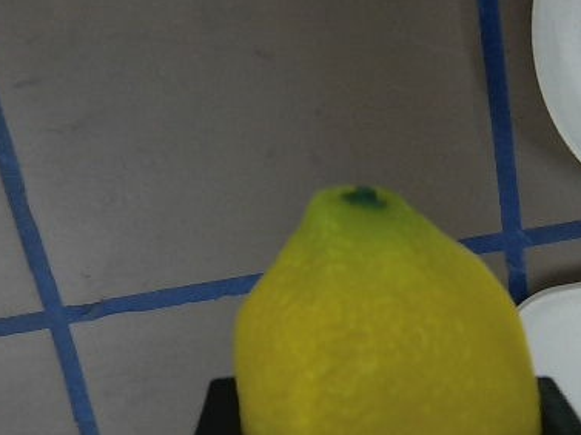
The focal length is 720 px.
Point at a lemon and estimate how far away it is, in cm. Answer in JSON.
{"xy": [389, 386], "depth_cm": 12.6}
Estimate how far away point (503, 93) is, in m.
0.347
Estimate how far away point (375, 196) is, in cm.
15.4
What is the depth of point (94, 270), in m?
0.362
